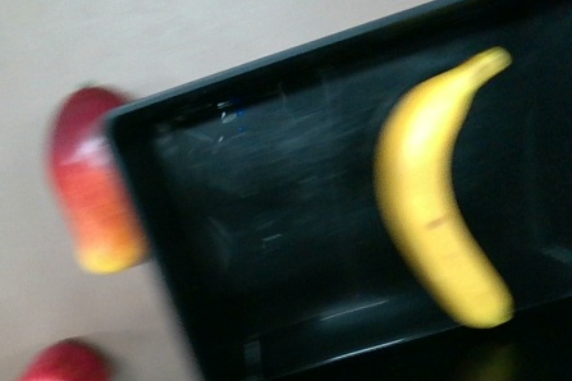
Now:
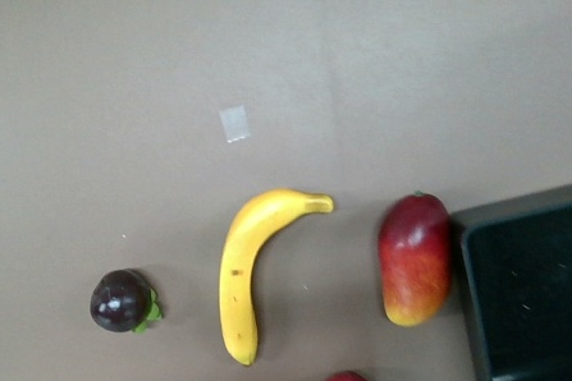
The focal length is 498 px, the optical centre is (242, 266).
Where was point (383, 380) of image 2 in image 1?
[115, 347]
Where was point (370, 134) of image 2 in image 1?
[30, 9]
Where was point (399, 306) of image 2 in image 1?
[90, 246]
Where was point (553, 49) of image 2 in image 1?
out of view
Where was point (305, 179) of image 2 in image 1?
out of view
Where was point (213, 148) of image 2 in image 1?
out of view
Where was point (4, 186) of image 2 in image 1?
out of view
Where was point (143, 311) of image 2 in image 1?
out of view
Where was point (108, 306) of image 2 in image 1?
out of view
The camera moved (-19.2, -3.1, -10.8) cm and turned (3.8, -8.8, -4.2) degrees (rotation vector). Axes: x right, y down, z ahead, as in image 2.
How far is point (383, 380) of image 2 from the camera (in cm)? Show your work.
Match in image 1: (115, 347)
Lens distortion: small
Without the rotation = (115, 347) rotated by (-3.8, 8.8, 4.2) degrees = (186, 372)
Shift in x = 186 − 383 = -197 px
Pixels from centre = 186 − 242 = -56 px
Depth = (focal length × move right − pixels from centre × move ahead) ÷ shift = (498 × (-19.2) − (-56) × (-10.8)) ÷ (-197) = (-9561.6 − 604.8) ÷ (-197) = -10166.4 ÷ (-197) = 51.6 cm
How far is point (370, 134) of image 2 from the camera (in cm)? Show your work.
Match in image 1: (30, 9)
Lens distortion: small
Without the rotation = (30, 9) rotated by (-3.8, 8.8, 4.2) degrees = (137, 50)
Shift in x = 137 − 370 = -233 px
Pixels from centre = 137 − 242 = -105 px
Depth = (focal length × move right − pixels from centre × move ahead) ÷ shift = (498 × (-19.2) − (-105) × (-10.8)) ÷ (-233) = (-9561.6 − 1134) ÷ (-233) = -10695.6 ÷ (-233) = 45.9 cm
